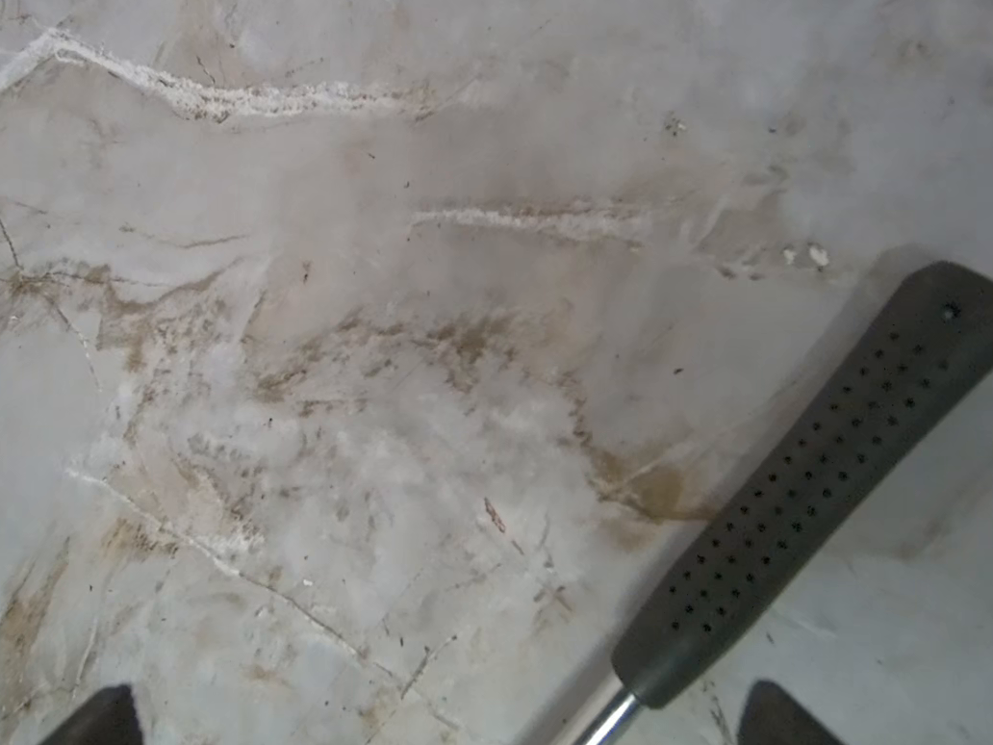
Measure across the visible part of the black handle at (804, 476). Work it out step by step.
Actual span ≈ 10.7 cm
Edges: (617, 674), (991, 281)
Span in the image = √((991 − 617)² + (674 − 281)²) = 543 px
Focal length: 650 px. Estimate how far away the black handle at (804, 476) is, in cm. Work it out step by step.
Depth = focal length × actual span ÷ span in the image = 650 × 10.7 ÷ 543 = 12.8 cm
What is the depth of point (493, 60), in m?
0.19
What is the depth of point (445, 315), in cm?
18.8
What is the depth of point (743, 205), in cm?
16.0
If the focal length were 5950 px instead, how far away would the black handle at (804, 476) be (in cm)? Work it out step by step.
Depth = focal length × actual span ÷ span in the image = 5950 × 10.7 ÷ 543 = 117.2 cm
